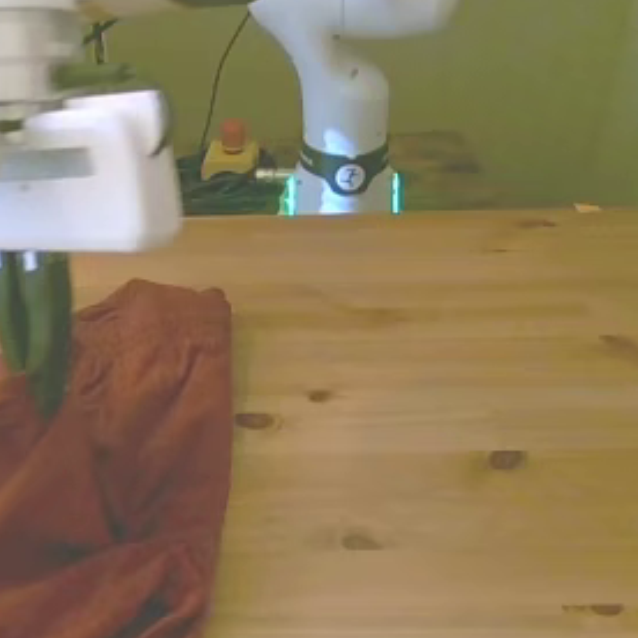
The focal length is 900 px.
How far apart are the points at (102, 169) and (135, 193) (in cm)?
2.2
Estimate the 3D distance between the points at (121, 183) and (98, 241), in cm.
3.5
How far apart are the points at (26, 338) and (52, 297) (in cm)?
2.8
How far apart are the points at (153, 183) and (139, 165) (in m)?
0.013
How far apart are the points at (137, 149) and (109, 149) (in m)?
0.014
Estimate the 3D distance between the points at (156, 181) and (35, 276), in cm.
9.5
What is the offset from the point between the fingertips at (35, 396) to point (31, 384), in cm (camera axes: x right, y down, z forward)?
0.0, -0.9, -1.5
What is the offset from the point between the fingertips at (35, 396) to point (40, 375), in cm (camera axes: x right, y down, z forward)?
0.6, -1.4, -1.5
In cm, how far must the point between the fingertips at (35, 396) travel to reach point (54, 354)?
3.0
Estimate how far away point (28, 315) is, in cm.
51.0
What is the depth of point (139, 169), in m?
0.448
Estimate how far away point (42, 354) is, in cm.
51.8
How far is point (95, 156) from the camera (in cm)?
45.3
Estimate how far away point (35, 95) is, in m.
0.466
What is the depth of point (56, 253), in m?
0.504
